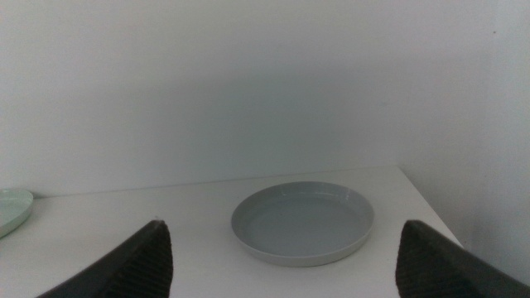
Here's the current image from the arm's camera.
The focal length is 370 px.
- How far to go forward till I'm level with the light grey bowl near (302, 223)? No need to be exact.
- roughly 0.34 m
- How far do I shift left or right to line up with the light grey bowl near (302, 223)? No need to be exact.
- right: 0.05 m
